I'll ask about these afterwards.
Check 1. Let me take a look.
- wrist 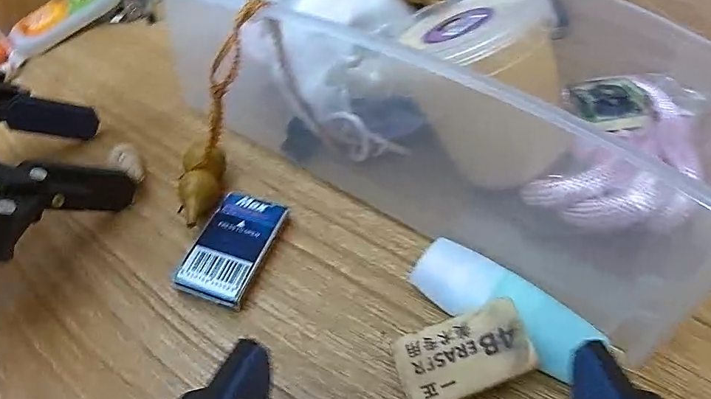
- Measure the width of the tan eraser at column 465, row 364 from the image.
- Just about 0.024 meters.
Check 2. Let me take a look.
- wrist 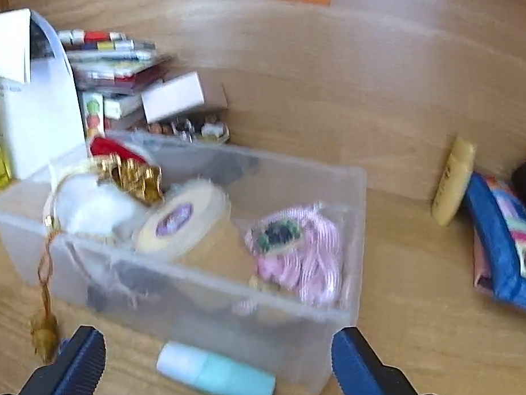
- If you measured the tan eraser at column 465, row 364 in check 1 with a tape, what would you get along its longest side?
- Around 0.040 meters long.
